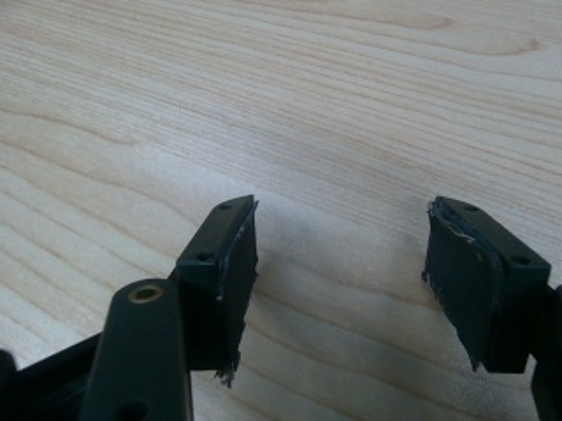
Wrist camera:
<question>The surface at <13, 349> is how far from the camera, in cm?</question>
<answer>around 10.9 centimeters</answer>
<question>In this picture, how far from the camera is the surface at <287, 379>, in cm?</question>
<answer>around 9.8 centimeters</answer>
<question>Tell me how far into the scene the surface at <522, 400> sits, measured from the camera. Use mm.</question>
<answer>around 90 millimeters</answer>
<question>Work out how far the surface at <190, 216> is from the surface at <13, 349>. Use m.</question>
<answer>around 0.059 meters</answer>
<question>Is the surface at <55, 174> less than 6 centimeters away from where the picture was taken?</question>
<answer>no</answer>
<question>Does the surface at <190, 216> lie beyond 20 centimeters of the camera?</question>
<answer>no</answer>
